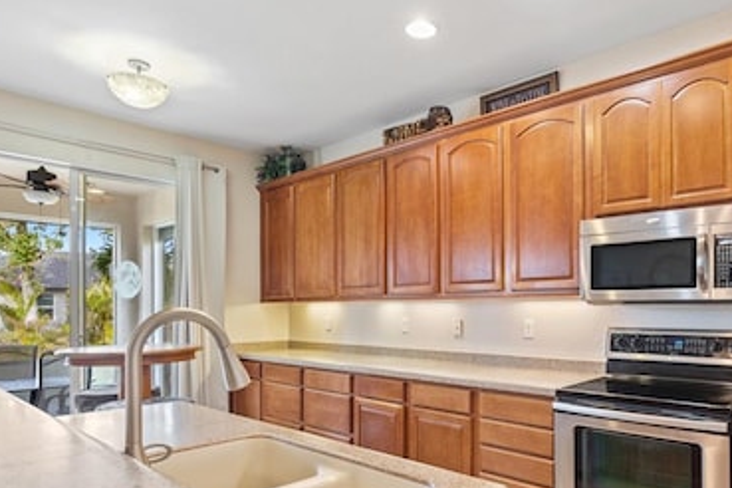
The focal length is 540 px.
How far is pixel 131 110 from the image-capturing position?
14.1 feet

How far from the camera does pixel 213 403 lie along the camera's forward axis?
4525mm

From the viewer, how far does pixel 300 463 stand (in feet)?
4.87

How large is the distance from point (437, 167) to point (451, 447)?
1738mm

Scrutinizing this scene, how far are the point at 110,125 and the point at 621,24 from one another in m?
3.58

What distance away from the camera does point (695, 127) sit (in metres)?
2.26

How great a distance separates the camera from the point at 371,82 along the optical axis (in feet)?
11.8

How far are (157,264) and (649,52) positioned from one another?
3.91 m

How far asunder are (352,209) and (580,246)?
1946 mm

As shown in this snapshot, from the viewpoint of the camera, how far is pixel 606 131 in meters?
2.61

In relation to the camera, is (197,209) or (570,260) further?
(197,209)

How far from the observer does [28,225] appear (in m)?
5.30

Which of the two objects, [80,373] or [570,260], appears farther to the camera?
[80,373]

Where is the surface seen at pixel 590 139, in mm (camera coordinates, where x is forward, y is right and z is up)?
(2673, 1162, 534)

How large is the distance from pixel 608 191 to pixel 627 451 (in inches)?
49.8

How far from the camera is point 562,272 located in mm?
2714

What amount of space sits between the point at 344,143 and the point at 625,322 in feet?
9.63

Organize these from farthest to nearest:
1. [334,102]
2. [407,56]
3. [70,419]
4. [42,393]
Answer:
[42,393] → [334,102] → [407,56] → [70,419]

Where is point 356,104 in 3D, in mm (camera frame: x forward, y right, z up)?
(3979, -25, 956)

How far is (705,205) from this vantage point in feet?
7.14

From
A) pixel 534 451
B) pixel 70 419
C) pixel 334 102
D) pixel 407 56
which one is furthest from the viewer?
pixel 334 102

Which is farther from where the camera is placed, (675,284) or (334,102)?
(334,102)

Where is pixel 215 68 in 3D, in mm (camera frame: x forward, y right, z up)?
(3505, -828, 996)
